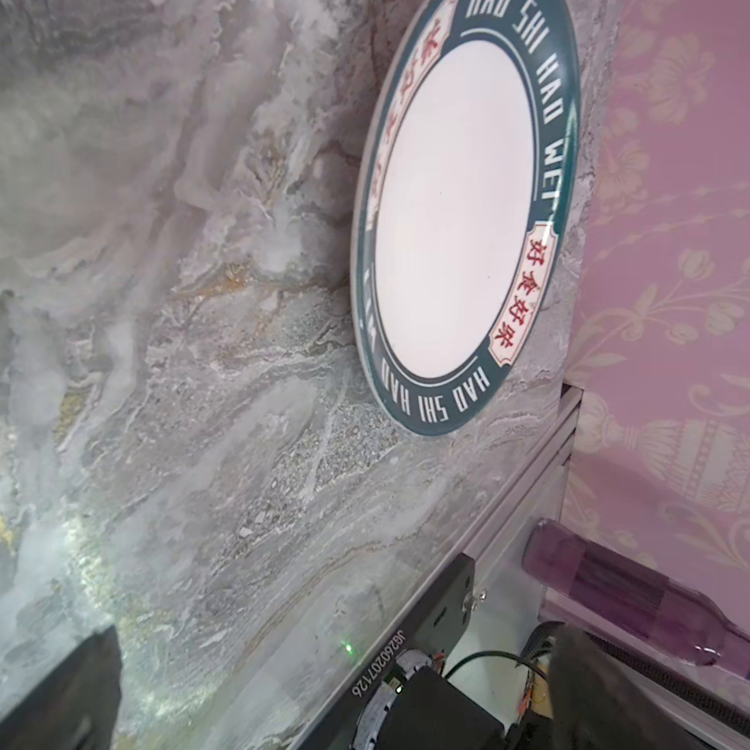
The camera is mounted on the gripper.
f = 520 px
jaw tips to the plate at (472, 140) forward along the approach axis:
180 millimeters
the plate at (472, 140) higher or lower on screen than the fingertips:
Higher
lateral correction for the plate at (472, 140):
Right
